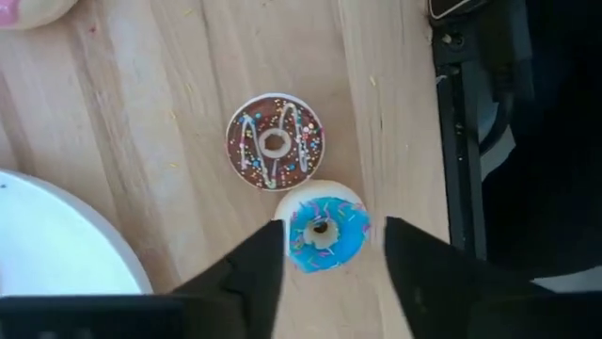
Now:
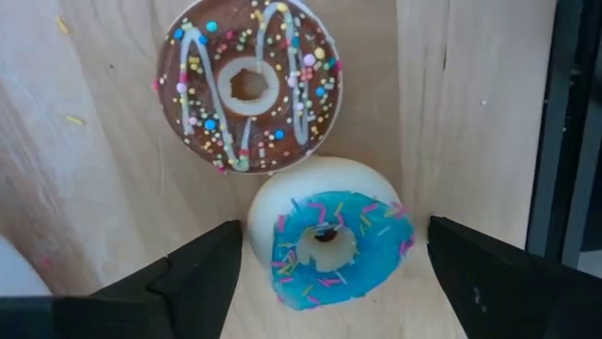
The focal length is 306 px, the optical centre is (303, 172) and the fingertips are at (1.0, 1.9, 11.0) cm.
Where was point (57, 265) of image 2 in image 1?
[152, 258]
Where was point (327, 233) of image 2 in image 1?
[322, 226]
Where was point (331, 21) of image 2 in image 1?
[317, 107]
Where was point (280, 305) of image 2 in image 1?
[295, 271]
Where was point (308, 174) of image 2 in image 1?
[308, 189]
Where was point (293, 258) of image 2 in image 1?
[302, 240]
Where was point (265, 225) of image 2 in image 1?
[285, 219]
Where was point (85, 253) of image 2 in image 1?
[169, 251]
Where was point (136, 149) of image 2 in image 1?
[207, 180]
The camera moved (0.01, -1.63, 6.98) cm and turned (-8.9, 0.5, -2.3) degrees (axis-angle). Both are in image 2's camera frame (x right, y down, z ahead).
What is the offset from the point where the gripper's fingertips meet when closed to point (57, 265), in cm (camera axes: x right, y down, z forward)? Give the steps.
In image 1: (152, 258)
Lens distortion: small
Without the rotation = (152, 258) rotated by (8.9, -0.5, 2.3) degrees = (151, 203)
Disparity in x = 151 - 57 = 94 px
Pixels from centre = 151 - 303 = -152 px
Depth = (focal length · move right - pixels from centre · move ahead) / disparity = (306 · 0.01 - (-152) · 6.98) / 94 = (3.06 - (-1060.96)) / 94 = 1064.02 / 94 = 11.3 cm
Right of the camera = (x - centre x) · depth / focal length = (57 - 303) · 11.3 / 306 = -9.1 cm
Down from the camera = (y - centre y) · depth / focal length = (265 - 172) · 11.3 / 306 = 3.4 cm
Offset = (right, down, depth) - fingertips = (-9.1, 3.4, 11.3) - (1.0, 1.9, 11.0) = (-10.1, 1.5, 0.3) cm
Would closing now pinch that exact spot? no
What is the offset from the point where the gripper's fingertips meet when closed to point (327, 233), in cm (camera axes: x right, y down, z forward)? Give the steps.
In image 1: (322, 226)
Lens distortion: small
Without the rotation = (322, 226) rotated by (8.9, -0.5, 2.3) degrees = (318, 179)
Disparity in y = 179 - 233 = -54 px
Pixels from centre = 179 - 172 = 7 px
Depth = (focal length · move down - pixels from centre · move ahead) / disparity = (306 · (-1.63) - 7 · 6.98) / (-54) = (-498.78 - 48.86) / (-54) = -547.64 / (-54) = 10.1 cm
Right of the camera = (x - centre x) · depth / focal length = (327 - 303) · 10.1 / 306 = 0.8 cm
Down from the camera = (y - centre y) · depth / focal length = (233 - 172) · 10.1 / 306 = 2.0 cm
Offset = (right, down, depth) - fingertips = (0.8, 2.0, 10.1) - (1.0, 1.9, 11.0) = (-0.2, 0.1, -0.9) cm
Would closing now pinch that exact spot? yes
